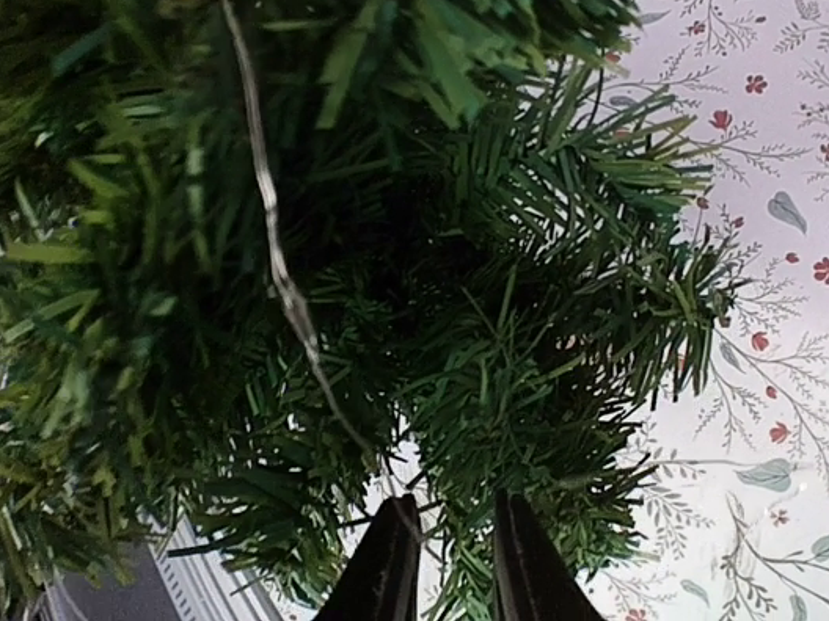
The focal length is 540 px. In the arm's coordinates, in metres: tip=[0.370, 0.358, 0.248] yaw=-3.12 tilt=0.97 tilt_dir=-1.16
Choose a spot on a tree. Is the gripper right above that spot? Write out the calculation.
Tree: at (157, 46)
Where the gripper would land: (646, 474)
Offset right in the image ≈ -0.008 m
Offset up in the image ≈ 0.063 m
Image right, in the arm's axes = (cos(yaw), sin(yaw)) = (cos(-3.12), sin(-3.12)) = (-1.000, -0.022)
Image up, in the arm's axes = (-sin(yaw), cos(yaw)) = (0.022, -1.000)
Move = offset right × image right + offset up × image up = -0.008 × (-1.000, -0.022) + 0.063 × (0.022, -1.000) = (0.009, -0.063) m
New position = tip + move = (0.370, 0.358) + (0.009, -0.063) = (0.379, 0.295) m
Length of the move = √(0.009² + (-0.063)²) = 0.064 m
Lined up (within 0.02 m)? 0.064 ≥ 0.02, so no
